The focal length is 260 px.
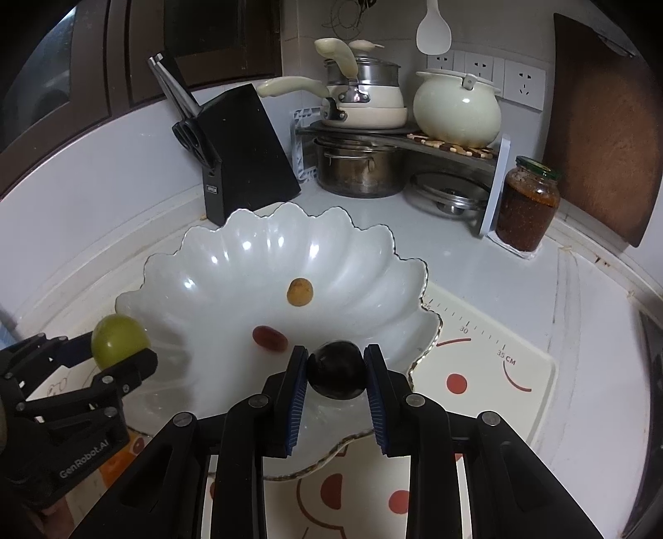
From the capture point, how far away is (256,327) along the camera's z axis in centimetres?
22.2

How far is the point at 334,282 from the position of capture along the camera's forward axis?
275 millimetres

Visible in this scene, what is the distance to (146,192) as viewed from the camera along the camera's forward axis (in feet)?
1.123

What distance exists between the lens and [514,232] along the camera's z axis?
334 mm

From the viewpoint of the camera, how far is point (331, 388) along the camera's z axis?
0.351 feet

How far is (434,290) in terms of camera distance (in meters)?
0.287

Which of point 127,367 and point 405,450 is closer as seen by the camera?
point 405,450

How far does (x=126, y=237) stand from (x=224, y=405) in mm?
371

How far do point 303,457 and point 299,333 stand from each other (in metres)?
0.135

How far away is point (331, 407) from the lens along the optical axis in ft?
0.576

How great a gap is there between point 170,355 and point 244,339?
7.8 centimetres

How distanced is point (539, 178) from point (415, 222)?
0.746ft

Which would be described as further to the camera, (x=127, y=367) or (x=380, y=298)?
(x=380, y=298)

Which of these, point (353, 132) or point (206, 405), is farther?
point (353, 132)

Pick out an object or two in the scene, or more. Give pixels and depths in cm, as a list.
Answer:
- white counter [476,265]: 32.3 cm
- sauce jar [526,204]: 29.3 cm
- small glossy black fruit [337,369]: 10.6 cm

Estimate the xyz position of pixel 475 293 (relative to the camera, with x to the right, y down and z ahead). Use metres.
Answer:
(0.173, 0.010, 0.282)

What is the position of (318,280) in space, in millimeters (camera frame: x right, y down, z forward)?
(-19, -5, 282)

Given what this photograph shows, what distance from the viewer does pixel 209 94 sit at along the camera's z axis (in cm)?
33.0
